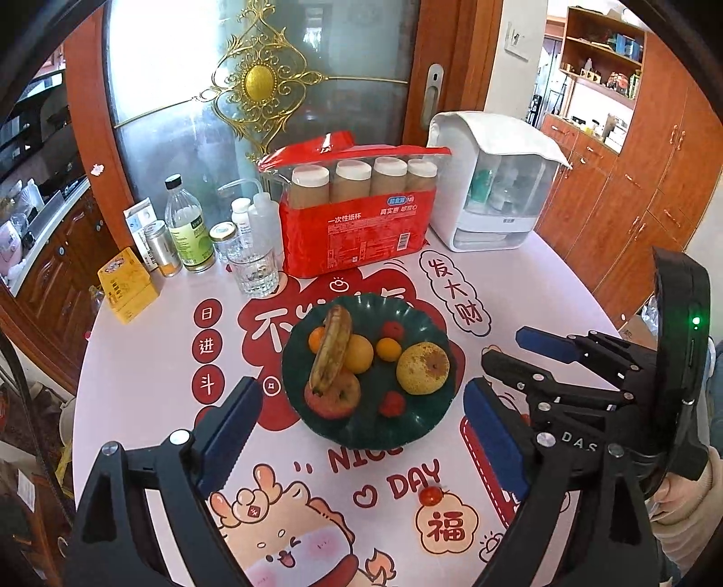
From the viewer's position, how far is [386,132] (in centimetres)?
52.1

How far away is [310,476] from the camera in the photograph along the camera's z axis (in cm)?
28.9

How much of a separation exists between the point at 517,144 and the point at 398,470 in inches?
21.98

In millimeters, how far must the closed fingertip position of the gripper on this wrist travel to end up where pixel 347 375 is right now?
197

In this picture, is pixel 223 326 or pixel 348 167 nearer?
pixel 348 167

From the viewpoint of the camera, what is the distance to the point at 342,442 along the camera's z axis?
0.981 ft

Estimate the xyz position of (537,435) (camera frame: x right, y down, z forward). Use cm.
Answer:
(5.8, 4.2, 7.0)

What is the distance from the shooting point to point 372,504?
0.889 feet

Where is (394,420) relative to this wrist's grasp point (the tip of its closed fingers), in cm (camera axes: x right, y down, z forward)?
(4.5, 11.3, 20.6)

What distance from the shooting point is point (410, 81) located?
0.423m

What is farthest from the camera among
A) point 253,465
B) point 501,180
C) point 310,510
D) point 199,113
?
point 501,180

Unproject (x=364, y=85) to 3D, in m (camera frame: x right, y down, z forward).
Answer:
(0.010, -0.437, 0.422)

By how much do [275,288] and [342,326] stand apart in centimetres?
20.7

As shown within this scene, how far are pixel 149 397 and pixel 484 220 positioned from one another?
67.1cm

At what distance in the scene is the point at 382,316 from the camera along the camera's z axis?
17.03 inches

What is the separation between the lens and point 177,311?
42.7 centimetres

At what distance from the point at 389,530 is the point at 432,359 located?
0.225m

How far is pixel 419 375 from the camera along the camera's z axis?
32.7 centimetres

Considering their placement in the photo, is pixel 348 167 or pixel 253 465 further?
pixel 348 167

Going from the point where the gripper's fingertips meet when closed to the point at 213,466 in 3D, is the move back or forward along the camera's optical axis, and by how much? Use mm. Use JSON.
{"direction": "back", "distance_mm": 63}

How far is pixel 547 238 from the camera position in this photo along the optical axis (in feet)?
5.948

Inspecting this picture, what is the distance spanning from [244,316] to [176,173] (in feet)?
1.111

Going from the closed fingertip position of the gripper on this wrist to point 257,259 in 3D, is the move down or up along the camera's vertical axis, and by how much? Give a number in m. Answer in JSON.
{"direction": "up", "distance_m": 0.110}

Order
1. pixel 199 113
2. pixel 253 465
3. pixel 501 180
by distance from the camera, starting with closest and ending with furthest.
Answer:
pixel 253 465
pixel 199 113
pixel 501 180

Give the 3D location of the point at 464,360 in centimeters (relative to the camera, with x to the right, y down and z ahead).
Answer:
(16.5, 8.5, 41.0)

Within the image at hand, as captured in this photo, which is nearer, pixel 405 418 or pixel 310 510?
pixel 310 510

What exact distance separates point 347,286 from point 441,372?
0.232 meters
